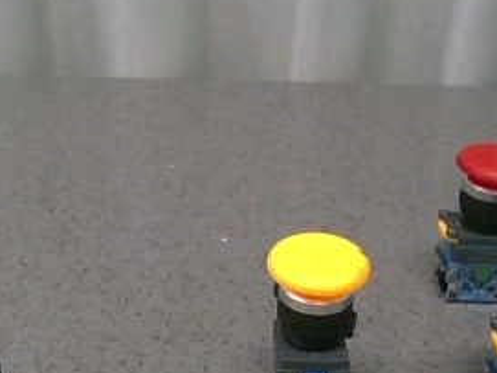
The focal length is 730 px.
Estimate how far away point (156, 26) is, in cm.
65.6
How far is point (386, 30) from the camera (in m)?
0.665
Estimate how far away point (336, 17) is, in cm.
64.6
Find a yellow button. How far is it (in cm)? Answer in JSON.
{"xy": [318, 265], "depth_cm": 27.0}
